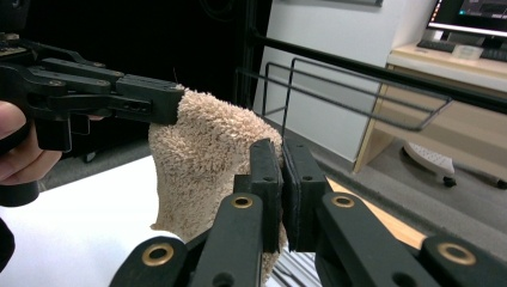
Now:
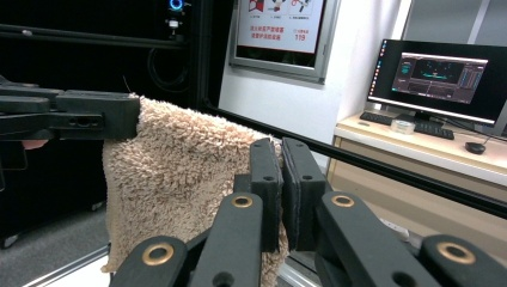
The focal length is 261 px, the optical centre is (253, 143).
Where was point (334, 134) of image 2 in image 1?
[386, 61]
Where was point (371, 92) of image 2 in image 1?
[432, 18]
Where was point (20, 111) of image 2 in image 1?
moved
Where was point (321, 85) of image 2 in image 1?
[377, 7]
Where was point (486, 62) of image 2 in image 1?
out of view
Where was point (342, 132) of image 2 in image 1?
[396, 59]
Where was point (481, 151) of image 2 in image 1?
out of view
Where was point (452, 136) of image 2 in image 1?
out of view
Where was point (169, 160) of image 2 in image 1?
moved
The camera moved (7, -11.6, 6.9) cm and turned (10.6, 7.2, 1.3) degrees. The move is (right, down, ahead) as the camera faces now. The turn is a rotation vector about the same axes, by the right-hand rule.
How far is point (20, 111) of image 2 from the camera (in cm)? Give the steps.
In image 1: it moved, so can't triangulate
Depth ≈ 12.4 cm
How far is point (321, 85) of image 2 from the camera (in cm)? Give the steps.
In image 1: (377, 7)
Lens distortion: small
Corrected for the turn = (377, 7) rotated by (-10.6, -7.2, -1.3) degrees = (329, 66)
Disparity in y = 66 - 85 = -19 px
Pixels from centre = 66 - 143 = -77 px
Depth = (focal length × move down - pixels from centre × move ahead) / disparity = (261 × (-11.6) - (-77) × 6.9) / (-19) = (-3027.6 - (-531.3)) / (-19) = -2496.3 / (-19) = 131.4 cm
